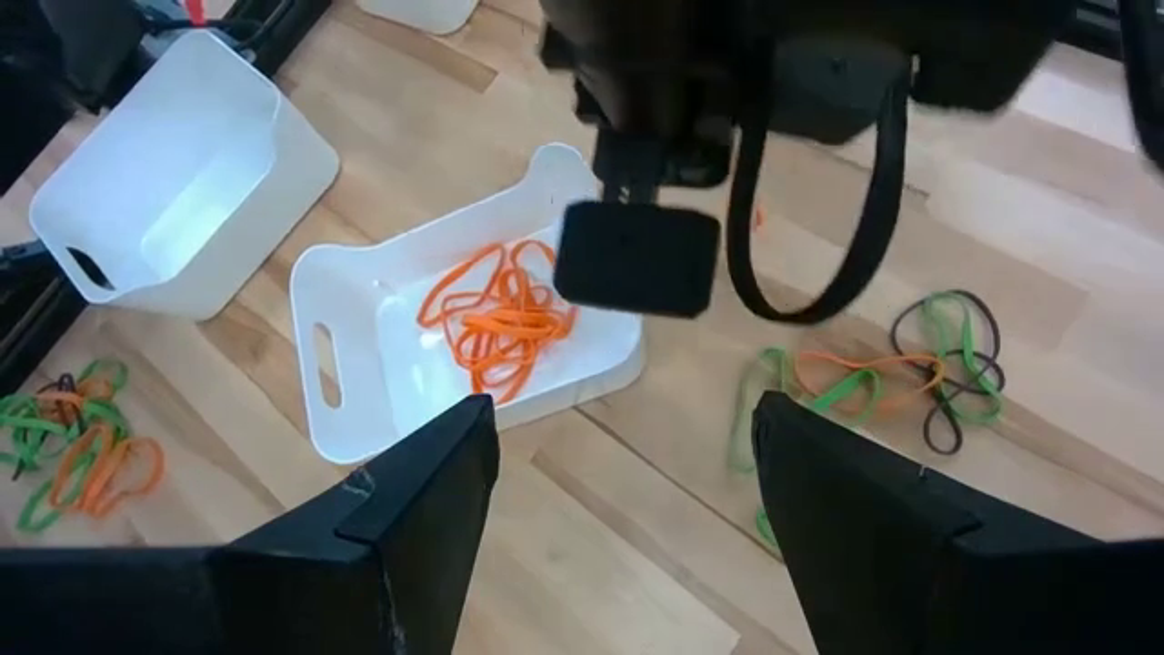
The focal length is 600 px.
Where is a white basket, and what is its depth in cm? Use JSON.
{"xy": [200, 171], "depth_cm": 51.3}
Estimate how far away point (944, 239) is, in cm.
34.9
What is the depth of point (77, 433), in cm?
46.8
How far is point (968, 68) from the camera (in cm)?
12.4
